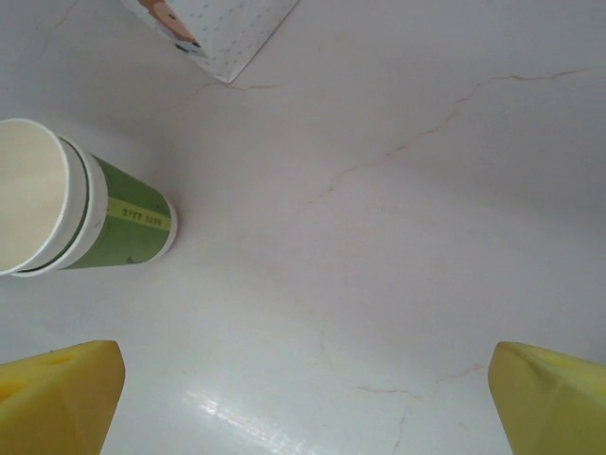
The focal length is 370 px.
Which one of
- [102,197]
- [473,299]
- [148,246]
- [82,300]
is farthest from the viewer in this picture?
[82,300]

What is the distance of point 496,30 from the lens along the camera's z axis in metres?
0.285

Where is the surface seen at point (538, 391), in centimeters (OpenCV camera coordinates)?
(4.9, 3.4, 7.6)

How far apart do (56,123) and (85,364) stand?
1.306ft

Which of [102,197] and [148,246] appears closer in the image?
[102,197]

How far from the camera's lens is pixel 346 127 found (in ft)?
0.996

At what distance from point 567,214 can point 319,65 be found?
222mm

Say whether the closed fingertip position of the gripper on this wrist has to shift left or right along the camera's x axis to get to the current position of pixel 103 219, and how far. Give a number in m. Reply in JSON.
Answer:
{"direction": "left", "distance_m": 0.120}

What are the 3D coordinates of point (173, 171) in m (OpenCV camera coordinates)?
(-0.116, -0.051, 0.339)

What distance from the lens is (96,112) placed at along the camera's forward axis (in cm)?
37.6

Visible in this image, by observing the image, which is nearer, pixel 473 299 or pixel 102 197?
pixel 102 197

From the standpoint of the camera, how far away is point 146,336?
1.042 feet

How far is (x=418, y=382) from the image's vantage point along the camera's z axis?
0.257 meters

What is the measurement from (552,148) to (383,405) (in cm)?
21.7

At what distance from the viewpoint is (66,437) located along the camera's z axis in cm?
7.4

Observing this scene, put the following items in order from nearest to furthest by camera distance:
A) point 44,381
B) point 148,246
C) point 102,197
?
point 44,381 → point 102,197 → point 148,246

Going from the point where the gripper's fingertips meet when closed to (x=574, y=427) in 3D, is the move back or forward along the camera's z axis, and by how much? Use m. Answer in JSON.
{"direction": "back", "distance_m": 0.027}

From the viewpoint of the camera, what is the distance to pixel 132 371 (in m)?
0.316

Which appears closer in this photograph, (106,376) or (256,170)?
(106,376)

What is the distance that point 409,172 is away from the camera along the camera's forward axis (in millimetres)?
284

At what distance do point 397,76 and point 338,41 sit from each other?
62mm

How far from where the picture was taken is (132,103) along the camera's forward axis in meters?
0.365

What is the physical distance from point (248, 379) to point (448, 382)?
5.77 inches

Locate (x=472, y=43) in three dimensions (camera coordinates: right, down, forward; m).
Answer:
(0.134, -0.144, 0.288)

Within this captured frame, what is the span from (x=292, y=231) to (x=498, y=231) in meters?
0.152

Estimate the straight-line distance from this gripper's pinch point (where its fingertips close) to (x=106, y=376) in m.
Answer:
0.048

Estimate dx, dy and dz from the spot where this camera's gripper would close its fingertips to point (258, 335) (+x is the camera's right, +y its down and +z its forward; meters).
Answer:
(-0.034, 0.051, 0.199)
